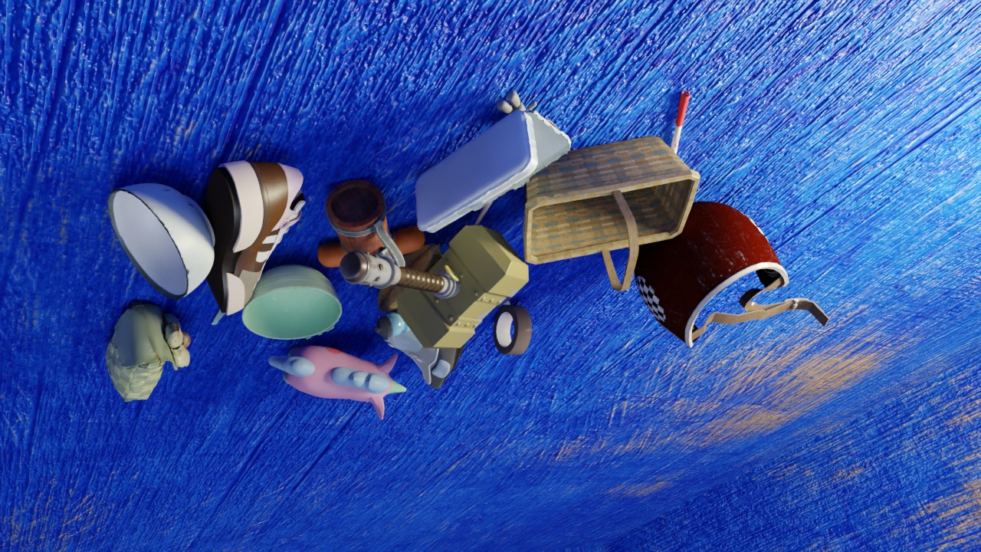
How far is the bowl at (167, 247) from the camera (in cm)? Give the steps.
Edges: (163, 184), (163, 294)
Real size across the line of sight ≈ 14.1 cm
Size in the image = 294 - 184 = 110 px
Focal length ≈ 700 px
Depth = focal length × real size / size in the image = 700 × 14.1 / 110 = 89.7 cm
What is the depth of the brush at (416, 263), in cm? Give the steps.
Edges: (434, 244), (379, 309)
Real size across the line of sight ≈ 13.9 cm
Size in the image = √((434 - 379)² + (309 - 244)²) = 85 px
Depth = focal length × real size / size in the image = 700 × 13.9 / 85 = 114.5 cm
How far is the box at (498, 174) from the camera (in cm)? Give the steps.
Edges: (417, 223), (558, 127)
Real size across the line of sight ≈ 22.4 cm
Size in the image = √((558 - 417)² + (223 - 127)²) = 171 px
Depth = focal length × real size / size in the image = 700 × 22.4 / 171 = 91.7 cm
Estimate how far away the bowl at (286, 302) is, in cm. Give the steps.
Edges: (241, 312), (342, 312)
Real size across the line of sight ≈ 15.7 cm
Size in the image = 342 - 241 = 101 px
Depth = focal length × real size / size in the image = 700 × 15.7 / 101 = 108.8 cm
